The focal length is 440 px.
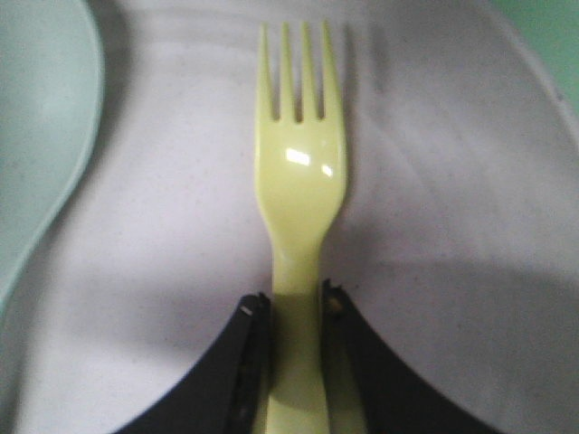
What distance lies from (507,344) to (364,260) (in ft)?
0.15

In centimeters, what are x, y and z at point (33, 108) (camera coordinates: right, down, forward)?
(-7.0, -2.7, 12.5)

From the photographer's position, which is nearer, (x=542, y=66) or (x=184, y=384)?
(x=184, y=384)

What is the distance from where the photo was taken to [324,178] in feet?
0.37

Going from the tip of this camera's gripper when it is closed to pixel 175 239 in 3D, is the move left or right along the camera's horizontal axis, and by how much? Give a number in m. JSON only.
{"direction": "left", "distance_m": 0.035}

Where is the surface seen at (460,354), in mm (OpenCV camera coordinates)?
(49, 41, 125)

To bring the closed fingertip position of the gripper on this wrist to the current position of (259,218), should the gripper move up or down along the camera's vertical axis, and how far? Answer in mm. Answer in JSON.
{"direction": "up", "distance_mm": 29}

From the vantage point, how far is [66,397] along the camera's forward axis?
0.13 m

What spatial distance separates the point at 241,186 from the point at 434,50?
0.209 feet

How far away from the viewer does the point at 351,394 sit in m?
0.07

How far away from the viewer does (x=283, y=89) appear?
0.11 metres

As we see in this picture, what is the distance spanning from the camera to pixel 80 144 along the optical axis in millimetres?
125

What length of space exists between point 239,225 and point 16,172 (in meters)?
0.06

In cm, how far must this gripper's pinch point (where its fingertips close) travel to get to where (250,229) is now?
3.1

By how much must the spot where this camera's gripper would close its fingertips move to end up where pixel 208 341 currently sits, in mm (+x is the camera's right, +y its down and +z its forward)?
(-26, 7, 14)

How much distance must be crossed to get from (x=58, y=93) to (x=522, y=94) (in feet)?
0.41

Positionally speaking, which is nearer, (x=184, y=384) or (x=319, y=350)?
(x=184, y=384)

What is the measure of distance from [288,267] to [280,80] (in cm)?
4.9

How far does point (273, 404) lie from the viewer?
110 mm

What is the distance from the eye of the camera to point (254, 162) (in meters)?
0.12

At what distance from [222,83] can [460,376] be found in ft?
0.34

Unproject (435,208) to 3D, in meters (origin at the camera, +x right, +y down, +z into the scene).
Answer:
(0.041, 0.001, 0.124)

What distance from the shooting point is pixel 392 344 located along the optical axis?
0.13 m

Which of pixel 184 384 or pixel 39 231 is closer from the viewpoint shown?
pixel 184 384

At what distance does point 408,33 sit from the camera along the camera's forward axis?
0.391 ft
